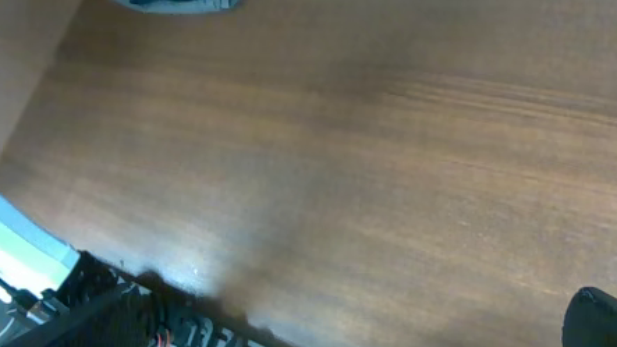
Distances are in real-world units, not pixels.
point-to-point distance pixel (123, 45)–pixel (43, 197)	30.7 centimetres
proximity winner pixel (123, 45) vs pixel (582, 67)	Pixel (582, 67)
farther from lens, pixel (96, 201) or pixel (337, 133)	Pixel (96, 201)
farther from viewpoint pixel (43, 197) vs pixel (343, 80)	Pixel (43, 197)
